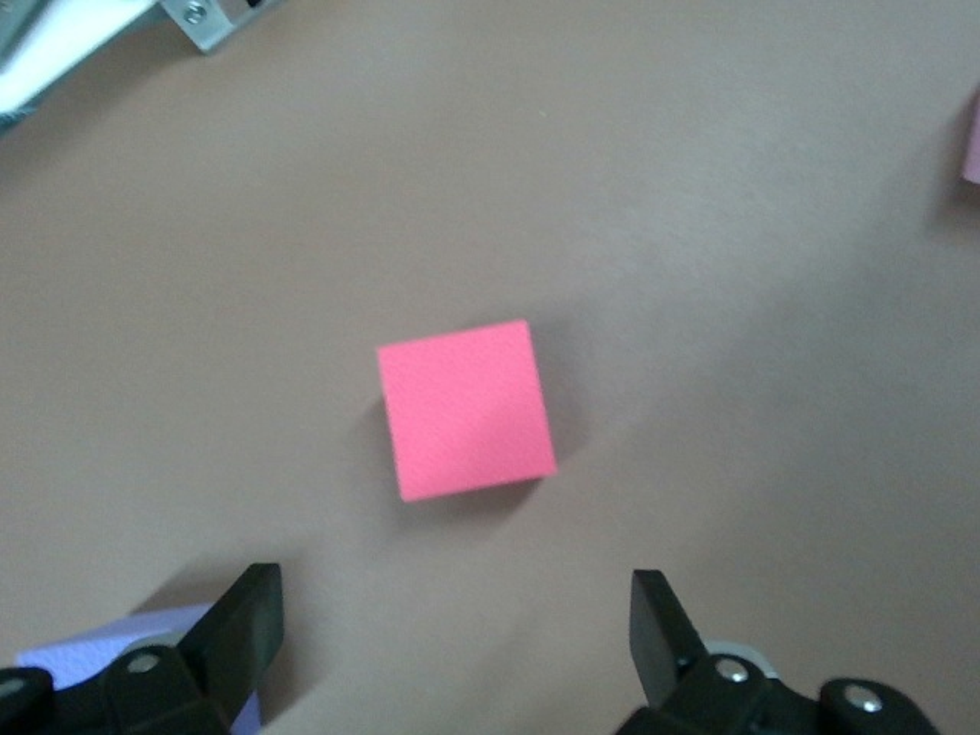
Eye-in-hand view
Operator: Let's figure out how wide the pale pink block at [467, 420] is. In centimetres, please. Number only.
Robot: 5.8
